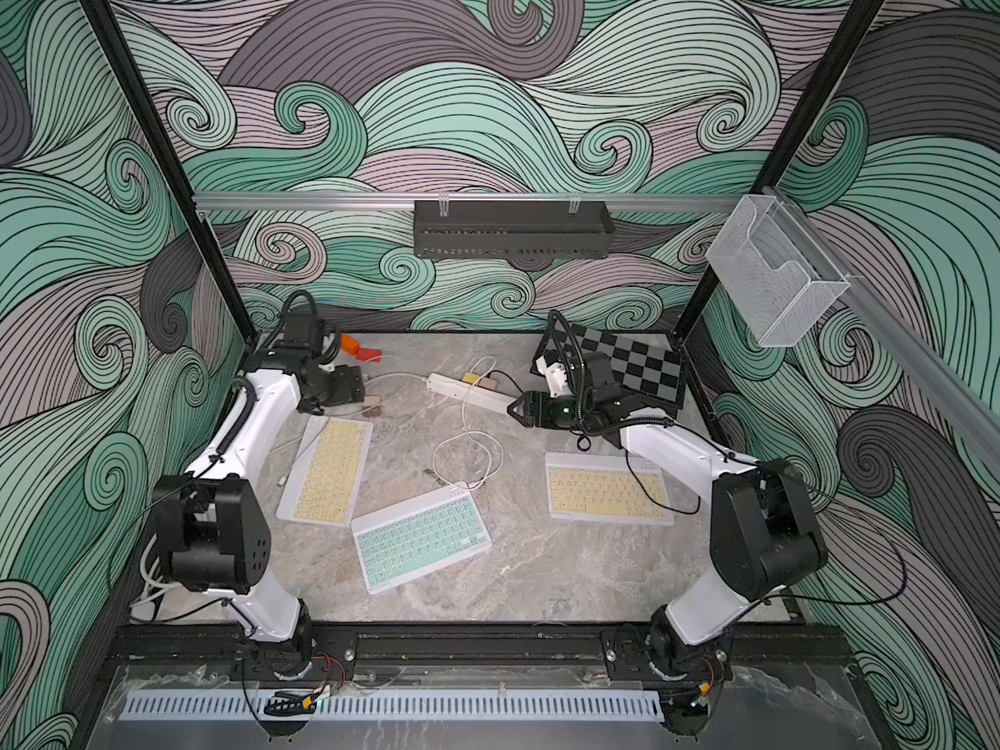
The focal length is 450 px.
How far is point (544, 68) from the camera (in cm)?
80.3
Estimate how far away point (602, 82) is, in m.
0.82
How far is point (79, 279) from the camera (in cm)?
69.8
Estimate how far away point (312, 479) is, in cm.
95.0
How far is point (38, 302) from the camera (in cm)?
63.0
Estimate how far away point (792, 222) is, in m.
0.84
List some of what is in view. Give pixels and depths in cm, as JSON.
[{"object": "black checkered board", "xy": [650, 369], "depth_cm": 110.8}, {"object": "black base rail", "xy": [487, 646], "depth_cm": 77.0}, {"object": "white slotted cable duct", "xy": [141, 705], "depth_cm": 70.9}]
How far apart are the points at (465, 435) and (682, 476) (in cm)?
52.8
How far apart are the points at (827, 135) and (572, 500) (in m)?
0.81
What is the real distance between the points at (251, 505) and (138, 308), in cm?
57.8
